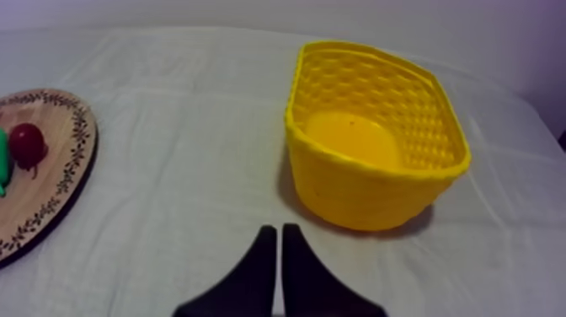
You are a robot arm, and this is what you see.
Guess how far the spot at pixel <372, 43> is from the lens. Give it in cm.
61.3 centimetres or so.

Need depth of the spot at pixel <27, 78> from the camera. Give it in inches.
Maybe 16.0 inches.

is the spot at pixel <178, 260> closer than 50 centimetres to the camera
Yep

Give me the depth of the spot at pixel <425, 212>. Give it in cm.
I'd estimate 35.2 centimetres.

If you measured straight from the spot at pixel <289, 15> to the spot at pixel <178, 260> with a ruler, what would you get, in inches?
Somewhere around 19.2 inches.

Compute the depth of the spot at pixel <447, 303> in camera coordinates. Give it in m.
About 0.273 metres from the camera.

